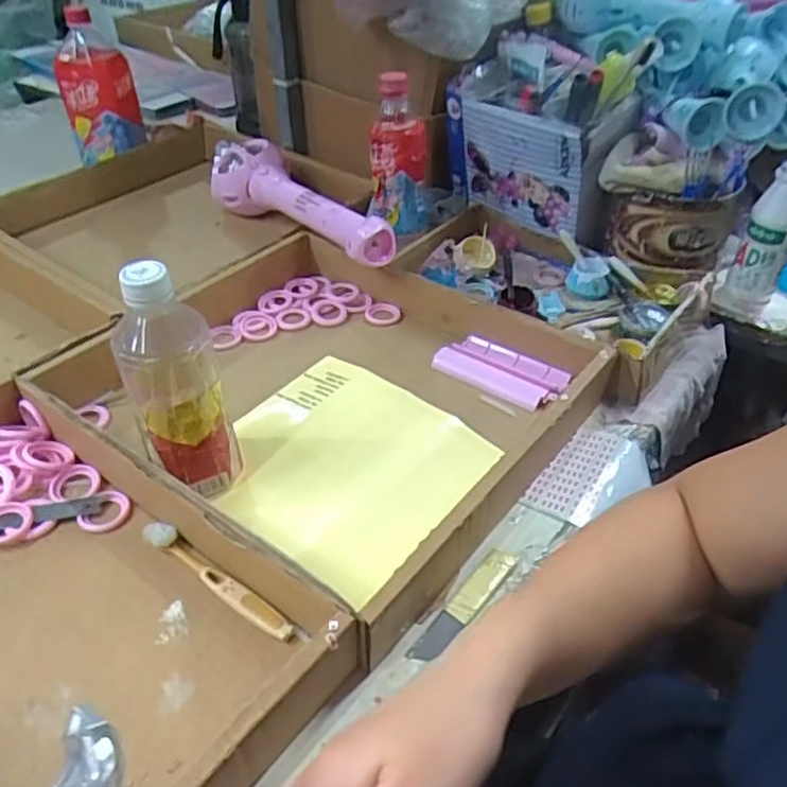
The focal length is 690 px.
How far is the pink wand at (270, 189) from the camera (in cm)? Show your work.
Opposite edges: (211, 161), (394, 234)
Actual size across the line of sight ≈ 23.1 cm
Size in pixels = √((394 − 211)² + (234 − 161)²) = 197 px
Depth = focal length × actual size / size in pixels = 690 × 23.1 / 197 = 80.9 cm
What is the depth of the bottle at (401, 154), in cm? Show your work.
Opposite edges: (400, 71), (397, 235)
Actual size across the line of sight ≈ 18.2 cm
Size in pixels = √((400 − 397)² + (235 − 71)²) = 164 px
Depth = focal length × actual size / size in pixels = 690 × 18.2 / 164 = 76.6 cm
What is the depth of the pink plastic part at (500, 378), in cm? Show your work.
Opposite edges: (439, 348), (559, 396)
Actual size across the line of sight ≈ 12.1 cm
Size in pixels = √((559 − 439)² + (396 − 348)²) = 129 px
Depth = focal length × actual size / size in pixels = 690 × 12.1 / 129 = 64.7 cm
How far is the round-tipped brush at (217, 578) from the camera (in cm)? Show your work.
Opposite edges: (147, 524), (292, 639)
Actual size across the line of sight ≈ 12.5 cm
Size in pixels = √((292 − 147)² + (639 − 524)²) = 185 px
Depth = focal length × actual size / size in pixels = 690 × 12.5 / 185 = 46.6 cm
